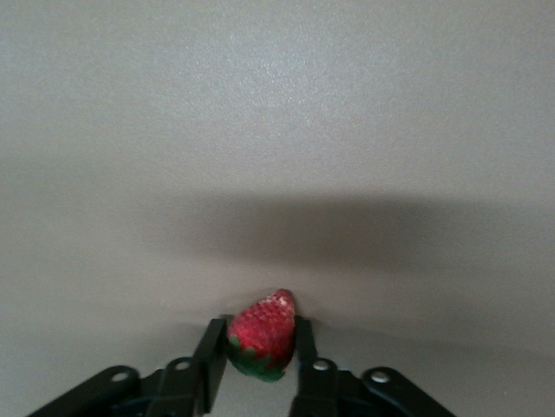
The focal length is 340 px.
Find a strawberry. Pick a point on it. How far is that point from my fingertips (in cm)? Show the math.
Where the fingertips would meet: pixel (259, 339), depth ≈ 16.4 cm
Strawberry: pixel (261, 334), depth ≈ 13.8 cm
Forward = object depth - fingertip depth = 13.8 - 16.4 = -2.6 cm
Right of the fingertips ≈ 0.3 cm
Down from the fingertips ≈ -1.2 cm
Distance = √(forward² + right² + down²) = √((-2.6)² + 0.3² + (-1.2)²) = 2.9 cm
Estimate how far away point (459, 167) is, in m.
0.136
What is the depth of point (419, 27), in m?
0.129
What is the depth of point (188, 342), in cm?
16.1
